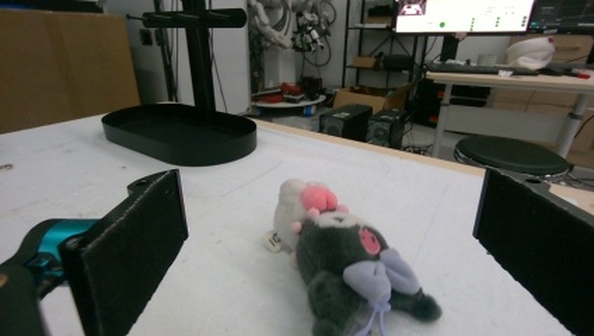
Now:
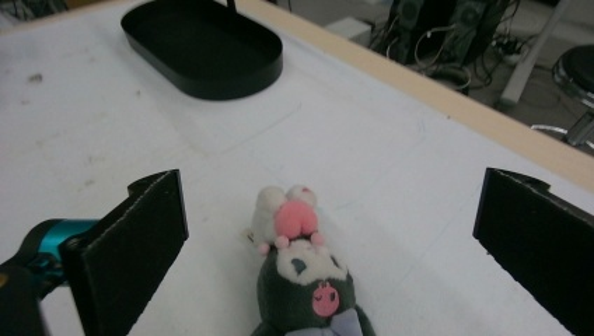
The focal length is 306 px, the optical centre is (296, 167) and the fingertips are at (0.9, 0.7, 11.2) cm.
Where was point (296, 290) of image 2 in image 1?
[343, 232]
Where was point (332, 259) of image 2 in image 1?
[361, 219]
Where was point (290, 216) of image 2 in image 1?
[316, 192]
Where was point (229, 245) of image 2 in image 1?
[250, 256]
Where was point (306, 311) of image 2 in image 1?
[357, 245]
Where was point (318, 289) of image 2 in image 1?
[360, 231]
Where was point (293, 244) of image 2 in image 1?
[323, 214]
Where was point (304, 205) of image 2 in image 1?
[323, 188]
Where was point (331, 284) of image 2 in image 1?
[368, 231]
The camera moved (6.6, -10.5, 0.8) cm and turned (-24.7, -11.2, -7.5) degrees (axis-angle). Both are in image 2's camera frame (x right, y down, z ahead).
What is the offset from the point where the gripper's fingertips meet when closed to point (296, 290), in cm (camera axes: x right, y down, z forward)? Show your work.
Match in image 1: (343, 232)
Lens distortion: small
Without the rotation = (343, 232) rotated by (24.7, 11.2, 7.5) degrees = (407, 108)
Disparity in y = 108 - 290 = -182 px
Pixels from centre = 108 - 167 = -59 px
Depth = (focal length * move down - pixels from centre * move ahead) / disparity = (306 * (-10.5) - (-59) * 0.8) / (-182) = (-3213 - (-47.2)) / (-182) = -3165.8 / (-182) = 17.4 cm
Right of the camera = (x - centre x) * depth / focal length = (296 - 296) * 17.4 / 306 = 0.0 cm
Down from the camera = (y - centre y) * depth / focal length = (290 - 167) * 17.4 / 306 = 7.0 cm
Offset = (right, down, depth) - fingertips = (0.0, 7.0, 17.4) - (0.9, 0.7, 11.2) = (-0.9, 6.3, 6.2) cm
Between the fingers? no
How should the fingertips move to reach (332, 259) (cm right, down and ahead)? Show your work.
Match in image 1: (361, 219)
Lens distortion: small
Without the rotation = (361, 219) rotated by (24.7, 11.2, 7.5) degrees = (430, 97)
Disparity in y = 97 - 259 = -162 px
Pixels from centre = 97 - 167 = -70 px
Depth = (focal length * move down - pixels from centre * move ahead) / disparity = (306 * (-10.5) - (-70) * 0.8) / (-162) = (-3213 - (-56)) / (-162) = -3157 / (-162) = 19.5 cm
Right of the camera = (x - centre x) * depth / focal length = (332 - 296) * 19.5 / 306 = 2.3 cm
Down from the camera = (y - centre y) * depth / focal length = (259 - 167) * 19.5 / 306 = 5.9 cm
Offset = (right, down, depth) - fingertips = (2.3, 5.9, 19.5) - (0.9, 0.7, 11.2) = (1.4, 5.2, 8.3) cm
Between the fingers? no
